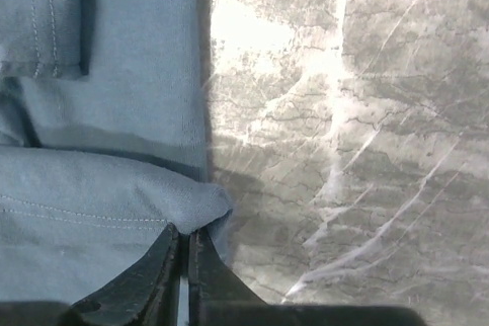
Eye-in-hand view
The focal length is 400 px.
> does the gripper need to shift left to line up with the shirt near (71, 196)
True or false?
True
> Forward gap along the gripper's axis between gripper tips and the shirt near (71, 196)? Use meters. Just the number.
0.016
